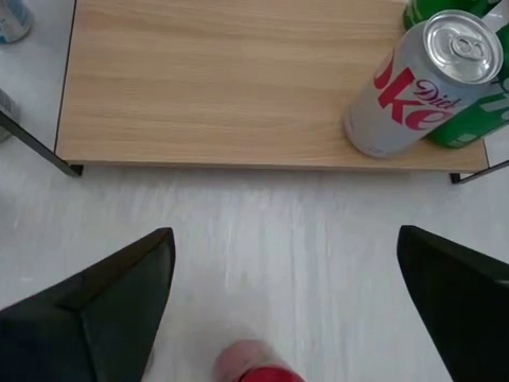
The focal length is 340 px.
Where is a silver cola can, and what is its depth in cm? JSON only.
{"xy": [439, 69], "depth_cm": 20.8}
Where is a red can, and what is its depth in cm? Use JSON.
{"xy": [248, 362], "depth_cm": 22.4}
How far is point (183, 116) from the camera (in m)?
0.30
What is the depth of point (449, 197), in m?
0.37
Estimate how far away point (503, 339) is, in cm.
6.7
